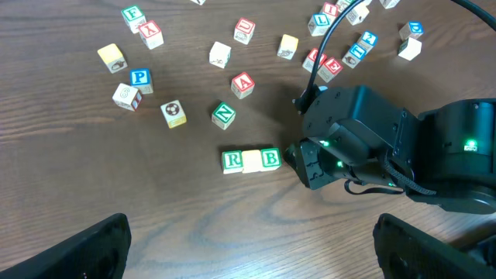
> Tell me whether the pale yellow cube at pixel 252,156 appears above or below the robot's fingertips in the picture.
above
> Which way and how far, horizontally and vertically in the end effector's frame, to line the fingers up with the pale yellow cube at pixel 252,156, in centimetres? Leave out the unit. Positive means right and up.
0.3, -12.0
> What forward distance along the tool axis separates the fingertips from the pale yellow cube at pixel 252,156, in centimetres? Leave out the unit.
26.4
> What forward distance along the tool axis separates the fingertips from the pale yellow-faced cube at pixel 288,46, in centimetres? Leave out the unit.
43.5
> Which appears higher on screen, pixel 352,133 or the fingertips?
pixel 352,133
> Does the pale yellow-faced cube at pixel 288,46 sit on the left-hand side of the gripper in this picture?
no
